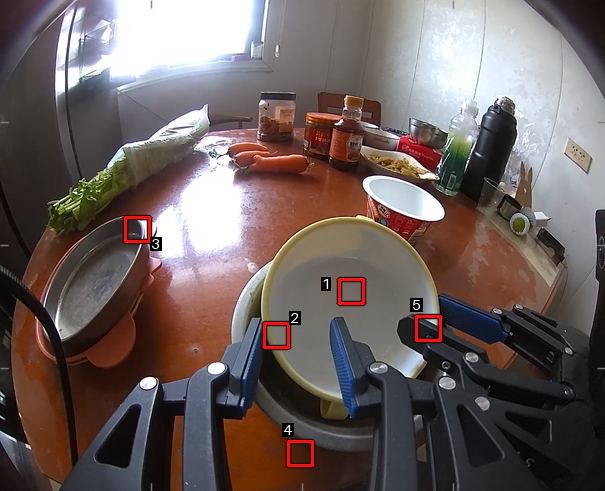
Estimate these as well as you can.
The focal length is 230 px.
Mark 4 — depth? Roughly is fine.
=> 108mm.
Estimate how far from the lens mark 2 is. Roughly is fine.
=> 117mm.
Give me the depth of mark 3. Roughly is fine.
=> 170mm.
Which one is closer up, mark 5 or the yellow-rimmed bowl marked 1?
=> Mark 5.
